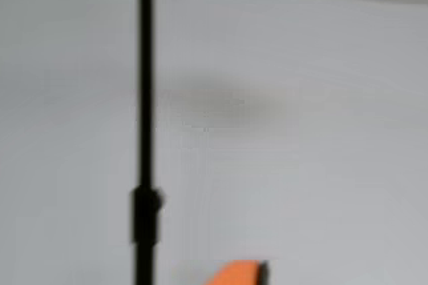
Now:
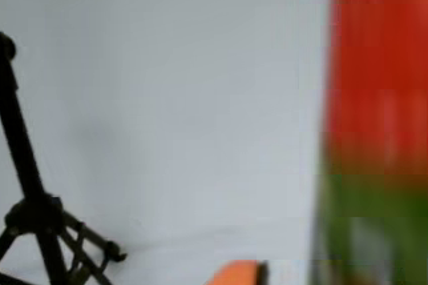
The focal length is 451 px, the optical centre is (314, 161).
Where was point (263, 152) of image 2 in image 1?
out of view
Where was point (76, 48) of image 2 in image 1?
[202, 202]
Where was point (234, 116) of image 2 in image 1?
out of view
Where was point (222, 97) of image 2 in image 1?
[326, 268]
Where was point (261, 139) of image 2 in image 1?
out of view
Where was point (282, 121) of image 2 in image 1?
out of view
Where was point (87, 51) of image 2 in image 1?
[211, 205]
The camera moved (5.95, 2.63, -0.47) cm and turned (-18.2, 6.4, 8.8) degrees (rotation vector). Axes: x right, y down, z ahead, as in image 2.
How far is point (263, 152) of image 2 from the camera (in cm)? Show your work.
In image 1: out of view, so can't triangulate
Depth by eye ≈ 47.9 cm
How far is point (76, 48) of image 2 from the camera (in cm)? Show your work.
In image 1: (202, 202)
Lens distortion: small
With the camera's turn undone = (202, 202) rotated by (18.2, -6.4, -8.8) degrees = (141, 78)
Disparity in x = 141 - 76 = 65 px
Pixels from centre = 141 - 314 = -173 px
Depth = (focal length * move right - pixels from centre * move ahead) / disparity = (451 * 5.95 - (-173) * (-0.47)) / 65 = (2683.45 - 81.31) / 65 = 2602.14 / 65 = 40.0 cm
